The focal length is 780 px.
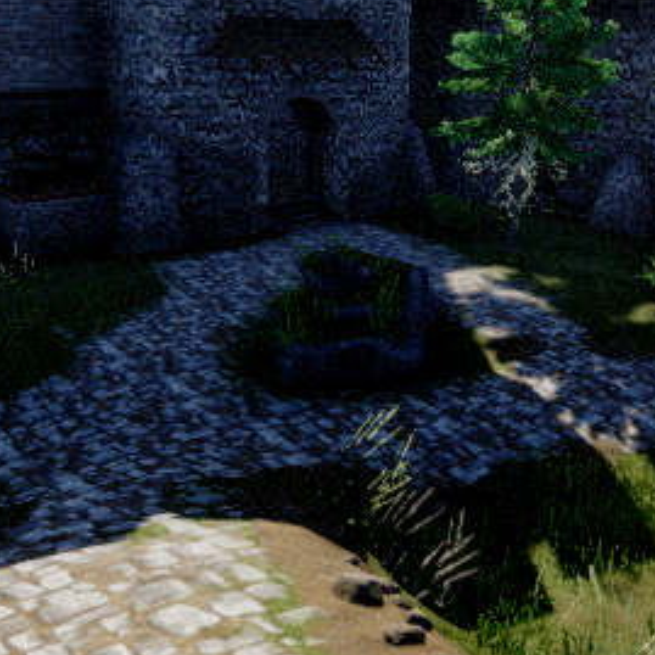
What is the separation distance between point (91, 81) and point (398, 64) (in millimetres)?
10177

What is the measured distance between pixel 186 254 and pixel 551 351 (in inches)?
441

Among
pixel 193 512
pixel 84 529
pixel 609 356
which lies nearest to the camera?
pixel 84 529

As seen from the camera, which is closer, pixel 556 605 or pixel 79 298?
pixel 556 605

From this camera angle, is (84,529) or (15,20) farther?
(15,20)

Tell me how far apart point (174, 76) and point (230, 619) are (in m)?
20.3

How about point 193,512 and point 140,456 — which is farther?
point 140,456

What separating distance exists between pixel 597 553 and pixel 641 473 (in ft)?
8.13

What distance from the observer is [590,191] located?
27.6 metres

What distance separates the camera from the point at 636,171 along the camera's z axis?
25.7 m

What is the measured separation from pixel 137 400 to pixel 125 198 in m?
11.4

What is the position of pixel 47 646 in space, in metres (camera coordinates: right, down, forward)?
(-1.51, 1.75, 4.43)

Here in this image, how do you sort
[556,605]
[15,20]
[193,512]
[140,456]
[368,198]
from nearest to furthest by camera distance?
[193,512]
[556,605]
[140,456]
[15,20]
[368,198]

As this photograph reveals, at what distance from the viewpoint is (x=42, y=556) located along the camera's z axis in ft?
20.6

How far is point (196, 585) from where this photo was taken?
520 cm

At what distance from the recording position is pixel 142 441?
11.0m

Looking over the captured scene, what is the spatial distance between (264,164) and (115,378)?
1258 centimetres

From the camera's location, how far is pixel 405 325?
14.2m

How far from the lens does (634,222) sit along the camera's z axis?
25742mm

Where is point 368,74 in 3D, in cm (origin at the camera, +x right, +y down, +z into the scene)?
(150, -862, 2660)

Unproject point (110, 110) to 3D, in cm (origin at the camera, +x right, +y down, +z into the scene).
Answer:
(-653, -663, 2466)

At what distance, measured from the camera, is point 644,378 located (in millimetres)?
13874

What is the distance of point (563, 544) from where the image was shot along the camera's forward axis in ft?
30.3
